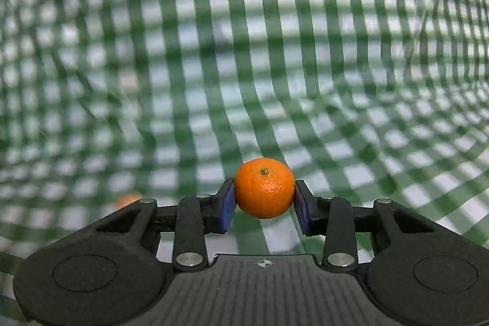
If the robot picked up the checked cloth at pixel <162, 53>, would it need to carry it left or right to reach the big orange at pixel <264, 183>?
Answer:
Right
Moving the checked cloth at pixel <162, 53> toward the big orange at pixel <264, 183>: up or down, as seen in the picture?
Answer:
Down
I'm curious, is the big orange at pixel <264, 183> wider than 5 centimeters? Write 1 for yes and 0 for no.
Answer:
0
Depth from the camera, the checked cloth at pixel <162, 53> as reference: is the big orange at pixel <264, 183> farther or closer?
Answer:
Closer
